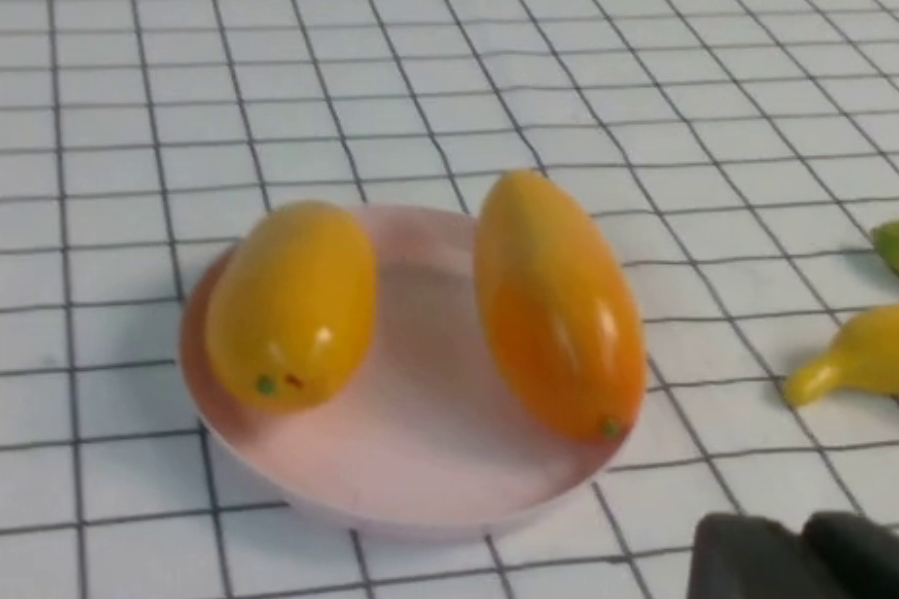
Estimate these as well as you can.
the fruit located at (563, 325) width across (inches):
2.2
